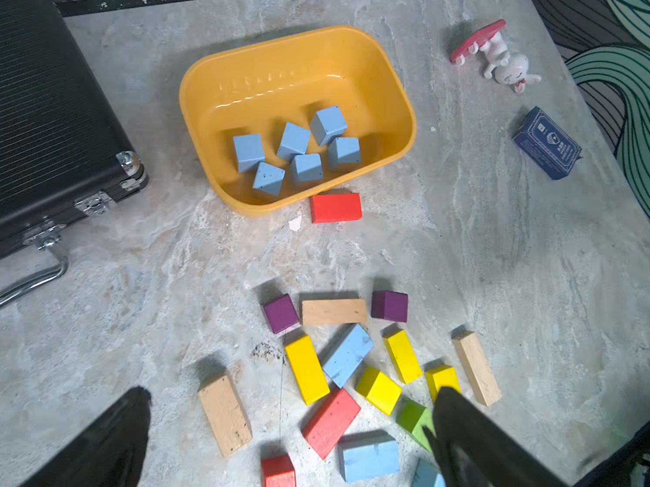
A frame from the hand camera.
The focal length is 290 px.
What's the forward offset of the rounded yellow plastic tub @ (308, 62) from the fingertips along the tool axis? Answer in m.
0.353
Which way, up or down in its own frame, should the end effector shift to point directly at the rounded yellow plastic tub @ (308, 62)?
up
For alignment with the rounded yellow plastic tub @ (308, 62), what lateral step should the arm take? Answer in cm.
2.2 right
